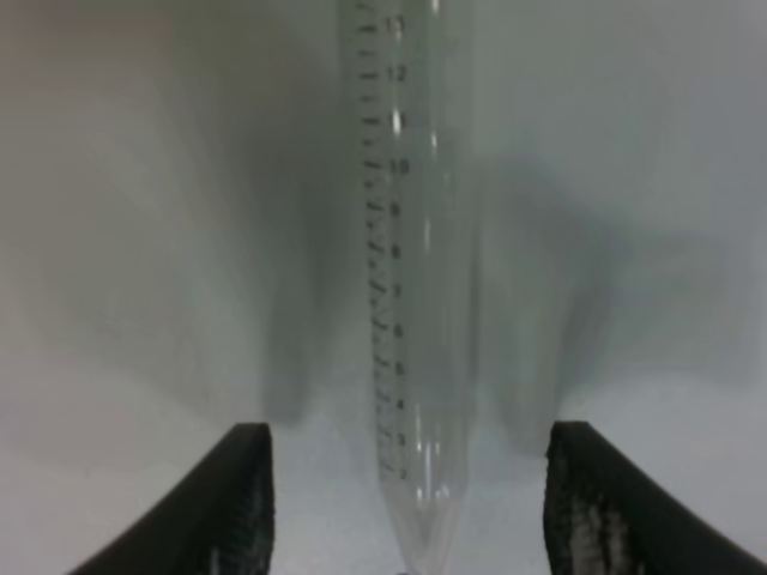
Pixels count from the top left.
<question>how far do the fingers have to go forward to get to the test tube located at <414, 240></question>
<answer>2.2 centimeters</answer>
